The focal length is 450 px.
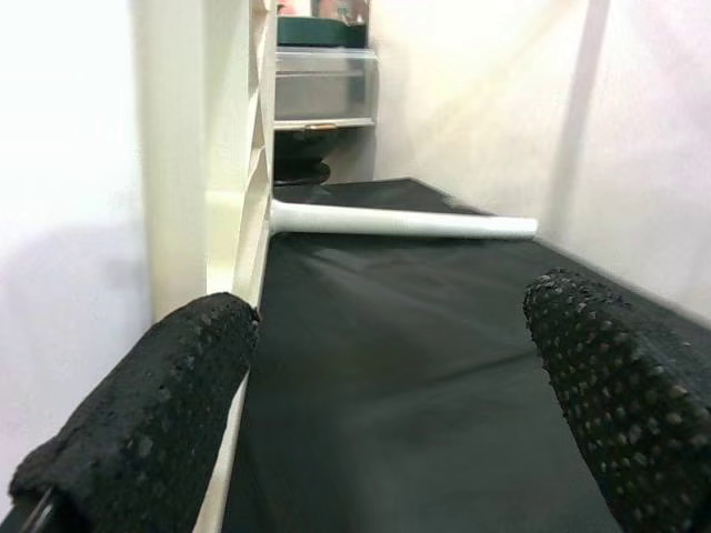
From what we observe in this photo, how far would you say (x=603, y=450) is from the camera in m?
0.071

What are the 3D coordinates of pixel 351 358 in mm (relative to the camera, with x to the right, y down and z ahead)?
(-8, 77, 374)

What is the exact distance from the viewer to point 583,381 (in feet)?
0.251

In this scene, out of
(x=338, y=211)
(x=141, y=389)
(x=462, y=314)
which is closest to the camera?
(x=141, y=389)

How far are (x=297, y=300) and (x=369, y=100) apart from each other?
0.707 metres

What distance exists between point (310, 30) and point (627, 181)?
679 mm

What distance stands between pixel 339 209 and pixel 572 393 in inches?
21.59

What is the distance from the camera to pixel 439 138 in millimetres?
861

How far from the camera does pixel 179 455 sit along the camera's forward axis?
6.5cm

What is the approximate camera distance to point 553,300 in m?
0.089

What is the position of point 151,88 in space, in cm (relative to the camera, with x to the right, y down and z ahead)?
(-4.2, -3.5, 9.0)

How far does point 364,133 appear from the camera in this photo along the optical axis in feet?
3.595

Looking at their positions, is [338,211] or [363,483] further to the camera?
[338,211]

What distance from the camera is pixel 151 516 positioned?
60 mm

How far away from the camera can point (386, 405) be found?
1.057 ft

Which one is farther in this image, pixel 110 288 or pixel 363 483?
pixel 363 483

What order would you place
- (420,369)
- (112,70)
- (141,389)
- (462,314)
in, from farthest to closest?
(462,314) > (420,369) > (112,70) > (141,389)

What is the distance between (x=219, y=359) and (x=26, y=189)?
5.7 cm

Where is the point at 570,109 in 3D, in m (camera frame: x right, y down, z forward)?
(0.287, -0.212, 0.625)

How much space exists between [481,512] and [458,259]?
0.371 meters

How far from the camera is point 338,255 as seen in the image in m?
0.572

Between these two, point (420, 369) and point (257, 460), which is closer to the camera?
point (257, 460)

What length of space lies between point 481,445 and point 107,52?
0.938 ft
